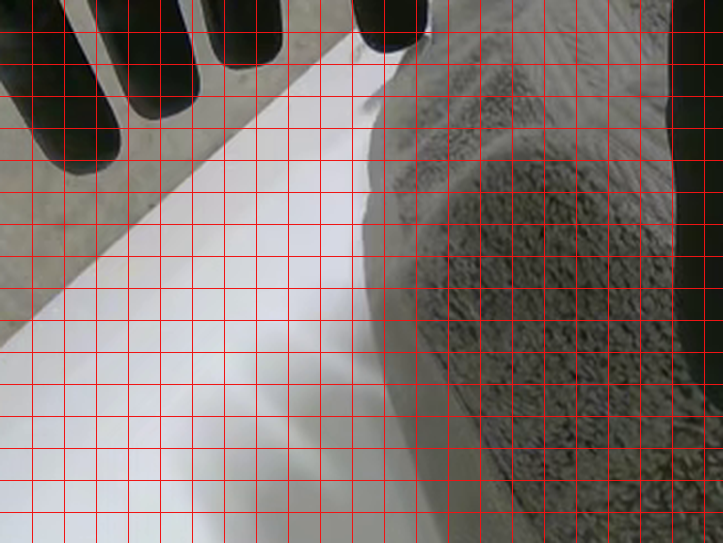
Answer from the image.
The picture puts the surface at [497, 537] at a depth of 139 mm.
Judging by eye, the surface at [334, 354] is 246 mm from the camera.
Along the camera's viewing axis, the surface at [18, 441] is 366 mm out.
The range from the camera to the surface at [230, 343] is 301 mm.
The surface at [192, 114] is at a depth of 552 mm.
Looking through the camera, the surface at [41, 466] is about 328 mm away.
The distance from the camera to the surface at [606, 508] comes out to 127 mm.
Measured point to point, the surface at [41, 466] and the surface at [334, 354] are 147 mm apart.
